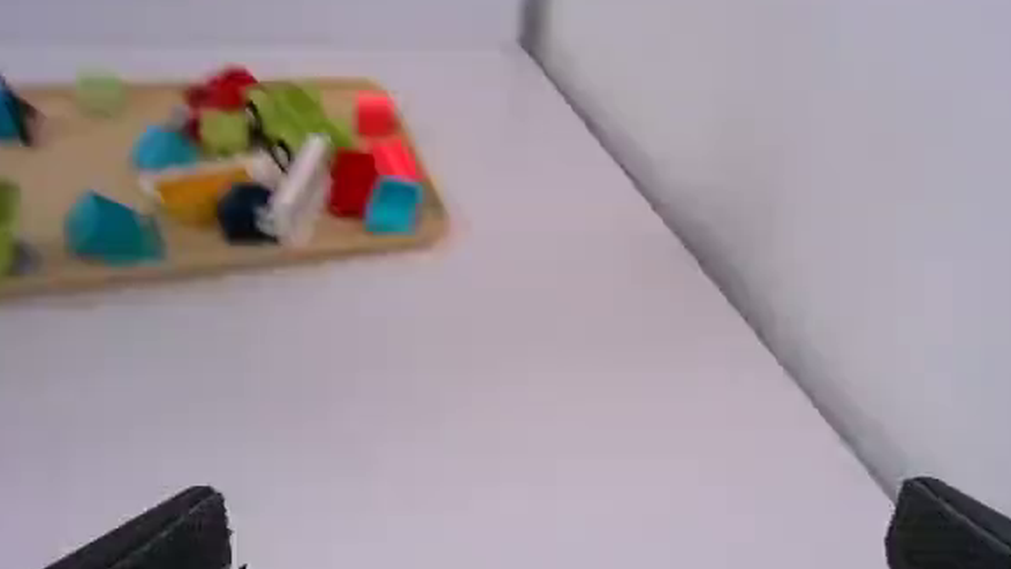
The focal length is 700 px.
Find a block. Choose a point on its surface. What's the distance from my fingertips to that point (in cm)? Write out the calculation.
Where the fingertips would meet: at (563, 522), depth ≈ 9.5 cm
Block: at (106, 232), depth ≈ 43.6 cm
Forward = object depth − fingertip depth = 43.6 − 9.5 = 34.1 cm
Right of the fingertips ≈ -28.7 cm
Down from the fingertips ≈ -5.7 cm
Straight-line distance = √(forward² + right² + down²) = √(34.1² + (-28.7)² + (-5.7)²) = 44.9 cm
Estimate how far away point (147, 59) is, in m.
0.69
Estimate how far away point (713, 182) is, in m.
0.58
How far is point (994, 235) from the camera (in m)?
0.36
